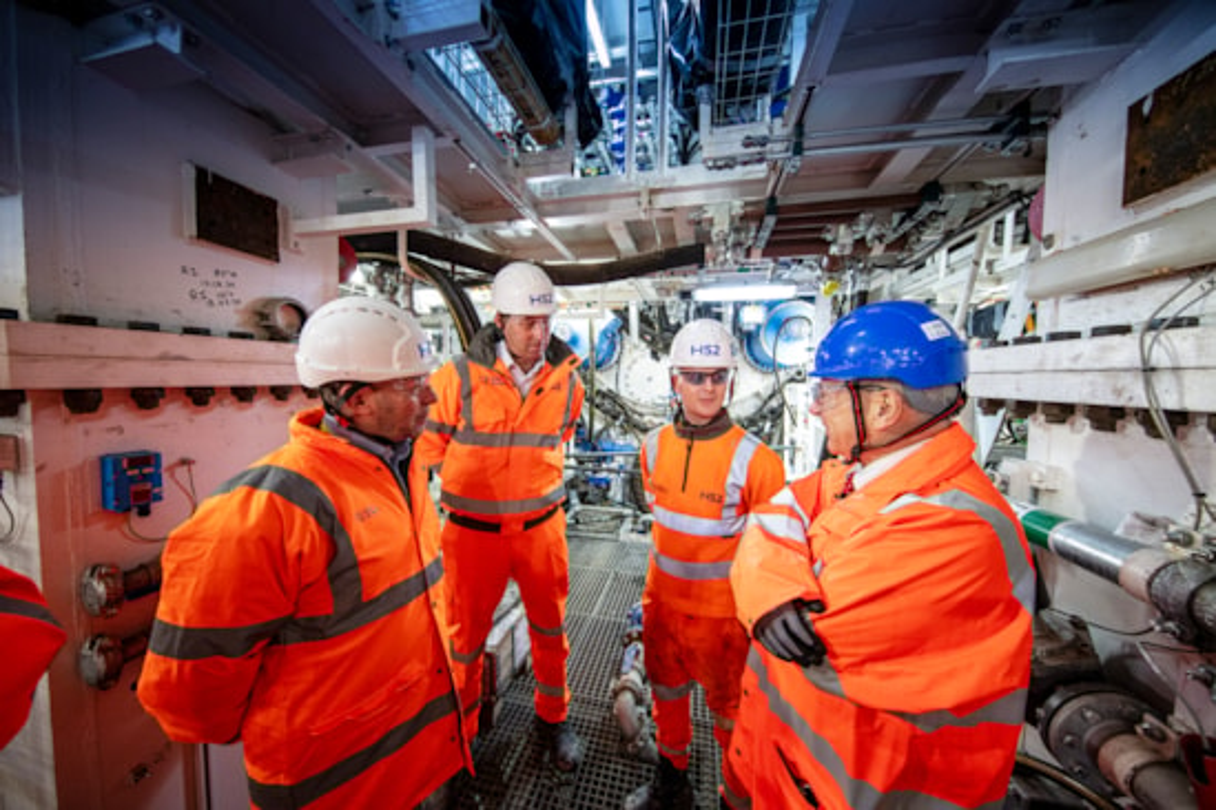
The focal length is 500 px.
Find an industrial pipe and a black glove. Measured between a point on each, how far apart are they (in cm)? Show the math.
Industrial pipe: pixel (116, 585), depth ≈ 112.1 cm
Black glove: pixel (791, 634), depth ≈ 84.0 cm
Offset in the image plane ≈ 142.2 cm
Depth offset = 112.1 - 84.0 = 28.1 cm
Distance = sqrt(offset in the image plane^2 + depth offset^2) = sqrt(142.2^2 + 28.1^2) = 144.9 cm
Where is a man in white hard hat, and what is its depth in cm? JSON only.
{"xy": [508, 487], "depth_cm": 161.7}
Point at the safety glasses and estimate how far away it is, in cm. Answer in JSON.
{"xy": [838, 386], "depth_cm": 100.3}
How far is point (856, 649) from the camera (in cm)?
81.0
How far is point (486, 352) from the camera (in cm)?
167.1
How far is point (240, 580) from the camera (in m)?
0.827
